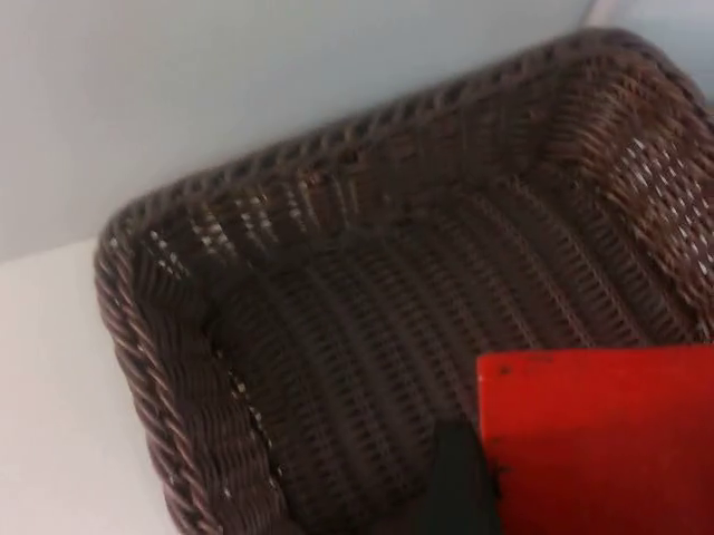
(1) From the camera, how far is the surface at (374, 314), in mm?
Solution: about 343 mm
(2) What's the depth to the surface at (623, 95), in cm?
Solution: about 34.7 cm
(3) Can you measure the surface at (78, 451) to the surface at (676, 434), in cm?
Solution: about 29.7 cm
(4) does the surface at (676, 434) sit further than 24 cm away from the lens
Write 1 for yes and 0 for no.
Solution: 0
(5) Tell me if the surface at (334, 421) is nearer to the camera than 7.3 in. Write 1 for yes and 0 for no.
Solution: 0
